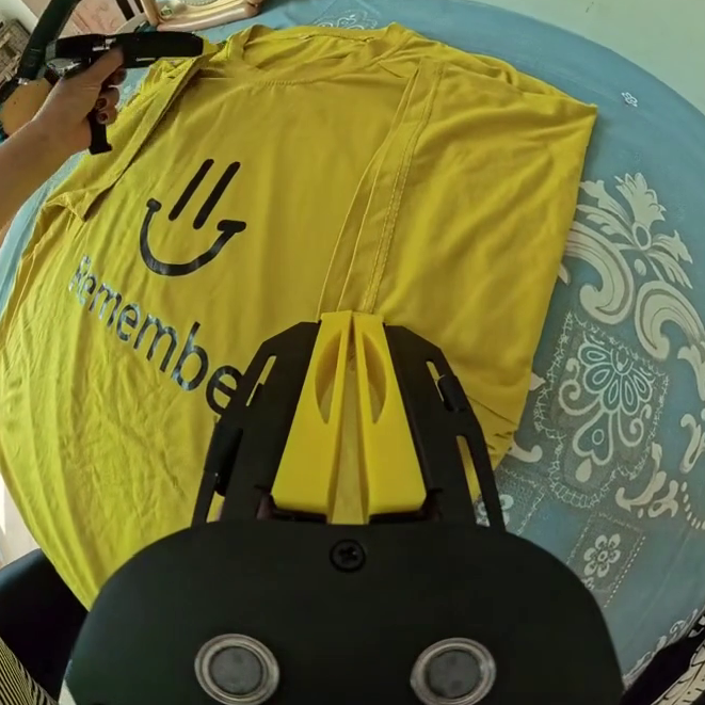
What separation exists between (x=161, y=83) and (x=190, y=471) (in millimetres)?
483

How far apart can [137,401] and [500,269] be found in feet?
0.94

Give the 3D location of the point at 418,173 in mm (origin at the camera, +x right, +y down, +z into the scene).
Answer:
(46, -122, 180)

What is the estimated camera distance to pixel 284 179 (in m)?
0.21

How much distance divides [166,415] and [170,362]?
41 mm

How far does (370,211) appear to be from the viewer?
7.33 inches

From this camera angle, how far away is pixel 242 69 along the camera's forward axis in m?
0.24

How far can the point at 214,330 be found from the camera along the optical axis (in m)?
0.20

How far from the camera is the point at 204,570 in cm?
4.3

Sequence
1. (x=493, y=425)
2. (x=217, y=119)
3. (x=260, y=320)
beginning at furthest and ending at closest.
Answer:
1. (x=217, y=119)
2. (x=260, y=320)
3. (x=493, y=425)

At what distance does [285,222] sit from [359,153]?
8.0 centimetres

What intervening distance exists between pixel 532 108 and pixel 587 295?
0.17 meters

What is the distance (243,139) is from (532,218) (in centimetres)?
25.9

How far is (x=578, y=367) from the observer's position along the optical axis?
0.16 m

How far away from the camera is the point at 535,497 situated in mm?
154

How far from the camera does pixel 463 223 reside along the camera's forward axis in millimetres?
171

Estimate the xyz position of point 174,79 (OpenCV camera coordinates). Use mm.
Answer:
(-244, -362, 252)

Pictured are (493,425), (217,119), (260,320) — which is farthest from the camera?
(217,119)

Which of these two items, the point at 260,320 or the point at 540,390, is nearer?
the point at 540,390

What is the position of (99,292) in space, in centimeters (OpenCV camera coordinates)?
(-25.5, -5.4, 23.3)

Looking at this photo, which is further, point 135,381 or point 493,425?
point 135,381

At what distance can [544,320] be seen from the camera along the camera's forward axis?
16.8 centimetres

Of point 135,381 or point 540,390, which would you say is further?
point 135,381
